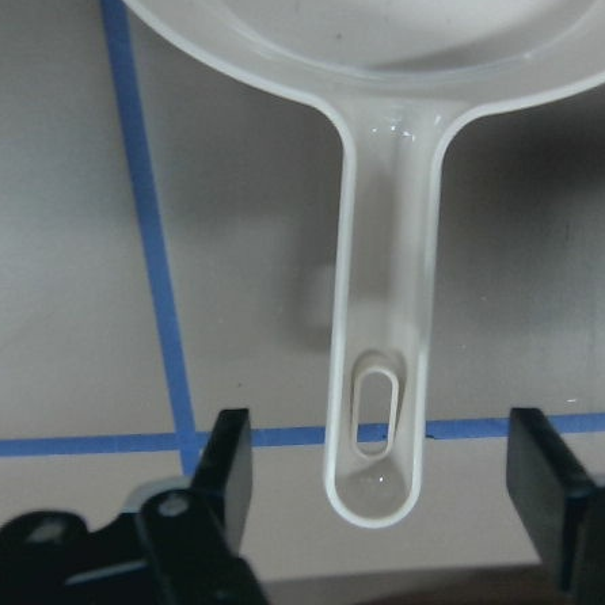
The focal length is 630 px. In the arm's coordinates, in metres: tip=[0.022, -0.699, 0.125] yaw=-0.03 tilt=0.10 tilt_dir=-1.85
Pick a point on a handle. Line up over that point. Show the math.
Handle: at (396, 143)
Spot straight below the gripper: (378, 349)
Error right in the picture ≈ 0.006 m
Error up in the picture ≈ 0.065 m
Picture right, in the arm's axes = (cos(yaw), sin(yaw)) = (cos(-0.03), sin(-0.03)) = (1.000, -0.030)
Picture up, in the arm's axes = (-sin(yaw), cos(yaw)) = (0.030, 1.000)
Move = error right × picture right + error up × picture up = 0.006 × (1.000, -0.030) + 0.065 × (0.030, 1.000) = (0.008, 0.065) m
Goal = tip + move = (0.022, -0.699) + (0.008, 0.065) = (0.030, -0.634) m
Distance to move = √(0.008² + 0.065²) = 0.065 m
Lined up before moving (within 0.02 m)? 0.065 ≥ 0.02, so no
